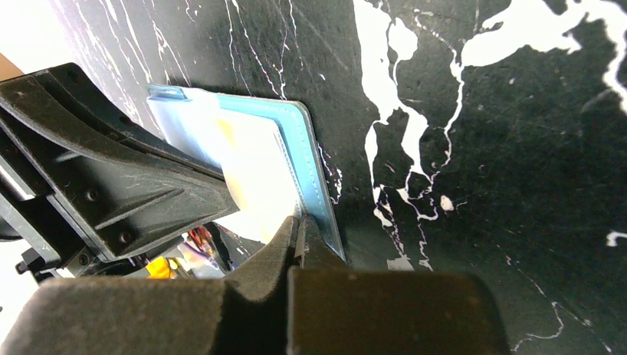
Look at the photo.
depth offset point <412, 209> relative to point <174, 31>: -0.063 m
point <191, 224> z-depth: 0.186 m
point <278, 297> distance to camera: 0.042 m
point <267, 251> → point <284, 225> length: 0.029 m
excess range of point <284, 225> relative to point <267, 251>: 0.028 m
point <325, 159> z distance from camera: 0.122 m
